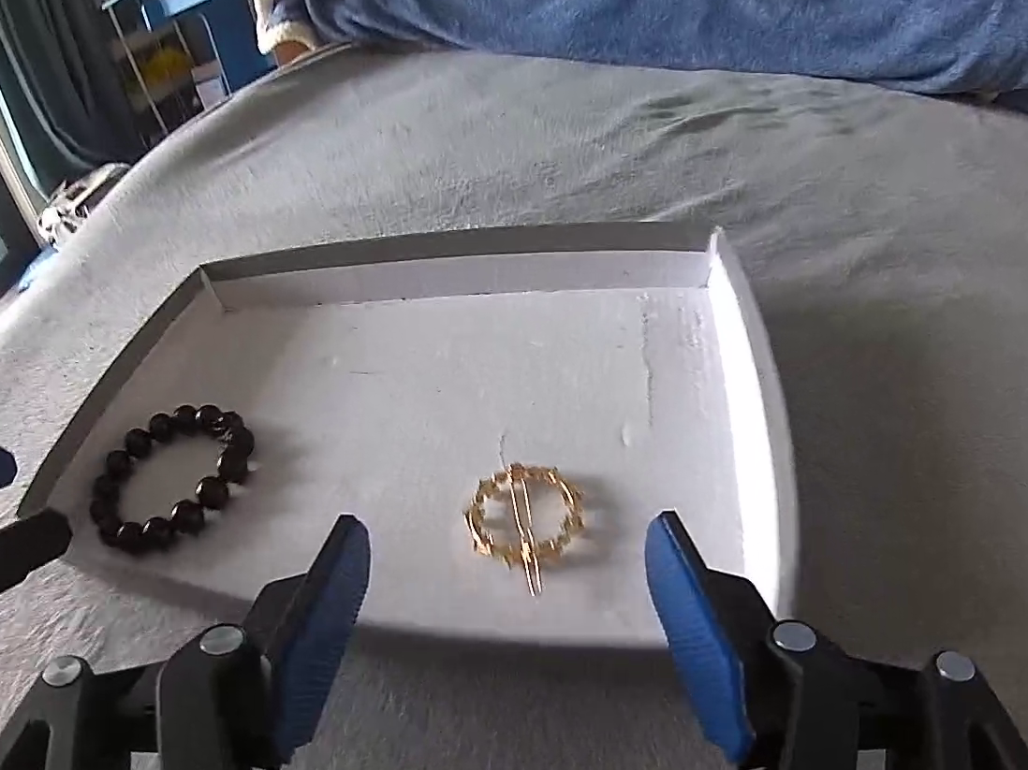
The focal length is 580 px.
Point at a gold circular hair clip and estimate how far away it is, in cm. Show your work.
Position in the image: (511, 484)
Endpoints: (496, 558), (555, 469)
Size in pixels = √((555 − 496)² + (558 − 469)²) = 107 px
True size ≈ 3.7 cm
Depth = focal length × true size / size in pixels = 580 × 3.7 / 107 = 20.1 cm
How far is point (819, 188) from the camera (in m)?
0.336
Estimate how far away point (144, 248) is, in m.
0.432
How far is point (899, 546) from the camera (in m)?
0.158
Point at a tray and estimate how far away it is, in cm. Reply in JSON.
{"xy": [387, 370], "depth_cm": 26.3}
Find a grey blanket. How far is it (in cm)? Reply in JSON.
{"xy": [990, 327], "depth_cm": 22.1}
